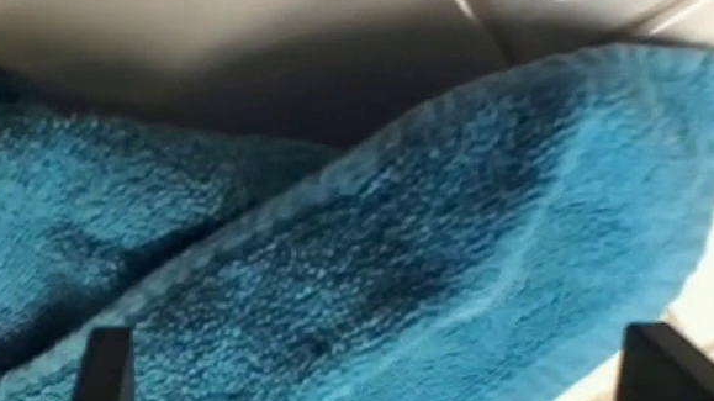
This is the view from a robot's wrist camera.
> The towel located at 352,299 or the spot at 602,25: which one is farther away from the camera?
the spot at 602,25
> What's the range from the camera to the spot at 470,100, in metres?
0.214 metres
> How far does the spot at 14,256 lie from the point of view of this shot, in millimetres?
228 millimetres
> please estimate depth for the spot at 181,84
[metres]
0.242 metres
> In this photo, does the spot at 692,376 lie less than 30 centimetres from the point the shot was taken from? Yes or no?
yes
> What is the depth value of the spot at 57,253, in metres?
0.226 metres
